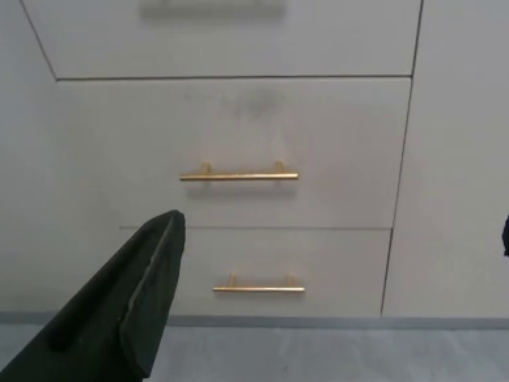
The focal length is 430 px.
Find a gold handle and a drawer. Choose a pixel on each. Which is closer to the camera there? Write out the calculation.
Gold handle: pixel (206, 175), depth ≈ 55.8 cm
Drawer: pixel (110, 38), depth ≈ 45.3 cm
Compare the depths: 45.3 < 55.8
Closer: drawer
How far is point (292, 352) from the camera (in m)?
0.768
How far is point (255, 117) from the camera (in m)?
0.513
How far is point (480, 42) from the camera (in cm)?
45.3
